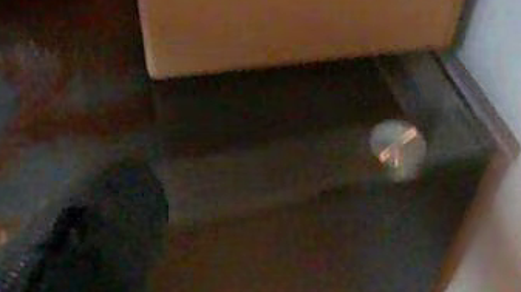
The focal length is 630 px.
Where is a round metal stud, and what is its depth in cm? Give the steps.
Position in the image: (396, 146)
Opposite edges: (371, 149), (425, 149)
Span in pixels = 425 - 371 = 54 px
Physical span ~ 2.7 cm
Distance = focal length * physical span / span in pixels = 630 * 2.7 / 54 = 31.5 cm
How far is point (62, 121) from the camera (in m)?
0.308
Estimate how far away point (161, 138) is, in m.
0.305
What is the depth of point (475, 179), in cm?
32.9
